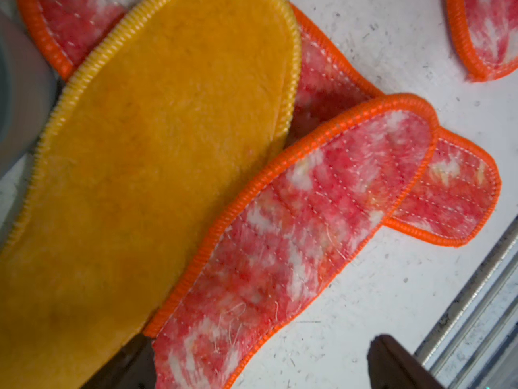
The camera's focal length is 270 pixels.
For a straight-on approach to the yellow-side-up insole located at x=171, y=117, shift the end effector 3.6 centimeters to the left and 6.7 centimeters up.
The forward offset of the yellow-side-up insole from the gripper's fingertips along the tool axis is 4.2 centimeters.
